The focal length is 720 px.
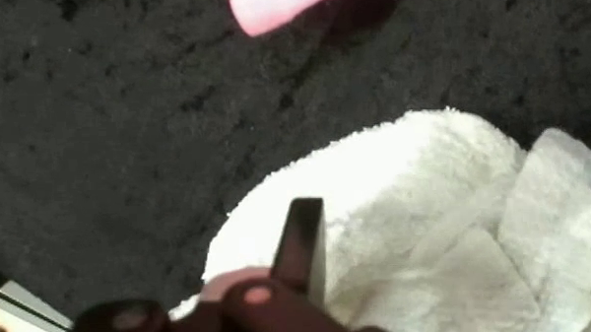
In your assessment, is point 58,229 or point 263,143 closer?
point 263,143

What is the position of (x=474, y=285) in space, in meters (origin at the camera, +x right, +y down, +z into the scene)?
(0.039, 0.026, 0.154)

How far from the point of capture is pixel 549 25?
0.675 feet

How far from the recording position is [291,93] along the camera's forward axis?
0.238 metres

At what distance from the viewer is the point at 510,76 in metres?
0.214

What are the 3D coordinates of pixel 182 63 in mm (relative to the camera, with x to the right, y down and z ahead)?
(-37, -35, 247)

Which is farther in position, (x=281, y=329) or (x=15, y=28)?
(x=15, y=28)

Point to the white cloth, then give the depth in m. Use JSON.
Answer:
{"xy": [439, 256], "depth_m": 0.167}

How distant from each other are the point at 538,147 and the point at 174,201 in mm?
141

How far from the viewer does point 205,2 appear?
238 mm

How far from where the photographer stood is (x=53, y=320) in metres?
0.781

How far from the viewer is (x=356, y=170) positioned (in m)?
0.214

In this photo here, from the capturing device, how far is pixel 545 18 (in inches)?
8.08

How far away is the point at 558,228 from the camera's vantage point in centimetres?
15.4

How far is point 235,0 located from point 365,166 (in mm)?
62

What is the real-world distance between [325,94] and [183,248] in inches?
3.19

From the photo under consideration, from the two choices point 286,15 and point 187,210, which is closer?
point 286,15

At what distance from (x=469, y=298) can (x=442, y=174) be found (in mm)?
55
